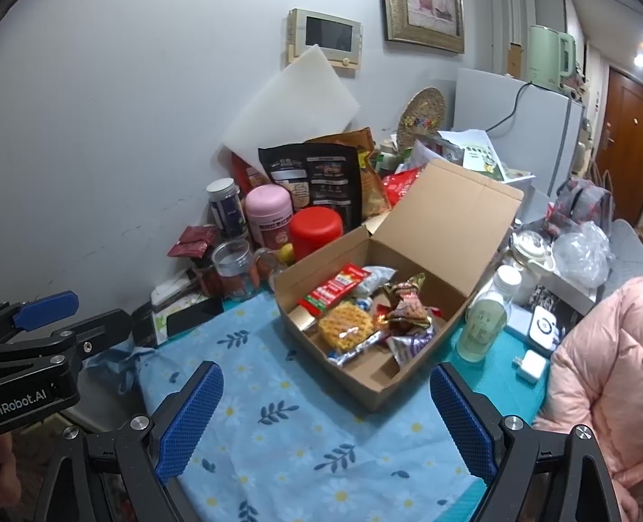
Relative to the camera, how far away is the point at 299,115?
62.9cm

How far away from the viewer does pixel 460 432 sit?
3.00 inches

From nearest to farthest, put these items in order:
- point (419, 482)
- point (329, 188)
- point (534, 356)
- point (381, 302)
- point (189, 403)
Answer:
point (189, 403) → point (419, 482) → point (534, 356) → point (381, 302) → point (329, 188)

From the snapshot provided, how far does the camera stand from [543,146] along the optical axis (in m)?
0.686

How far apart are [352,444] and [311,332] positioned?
21.2 cm

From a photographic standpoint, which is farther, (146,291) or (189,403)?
(146,291)

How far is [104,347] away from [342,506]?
0.355 m

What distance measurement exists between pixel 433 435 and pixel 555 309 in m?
0.440

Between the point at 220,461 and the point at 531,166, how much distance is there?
47.85 inches

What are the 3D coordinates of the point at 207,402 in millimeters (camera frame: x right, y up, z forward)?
(-46, -55, 93)

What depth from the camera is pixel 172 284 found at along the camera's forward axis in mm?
614

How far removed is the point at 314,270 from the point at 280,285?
7.2 cm

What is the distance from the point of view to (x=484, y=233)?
0.446 meters

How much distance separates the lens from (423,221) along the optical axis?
0.518m

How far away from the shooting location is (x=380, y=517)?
0.245 m

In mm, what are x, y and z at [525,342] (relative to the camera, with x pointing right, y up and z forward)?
(396, -149, 417)

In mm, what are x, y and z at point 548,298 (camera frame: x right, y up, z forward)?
(549, -77, 505)

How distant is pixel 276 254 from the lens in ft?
2.113

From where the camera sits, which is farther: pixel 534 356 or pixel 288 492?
pixel 534 356

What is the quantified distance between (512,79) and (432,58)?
321 mm

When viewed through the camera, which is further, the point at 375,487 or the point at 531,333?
the point at 531,333

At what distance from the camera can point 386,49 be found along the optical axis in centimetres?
69.0

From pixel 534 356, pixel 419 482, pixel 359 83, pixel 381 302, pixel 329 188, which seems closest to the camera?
pixel 419 482
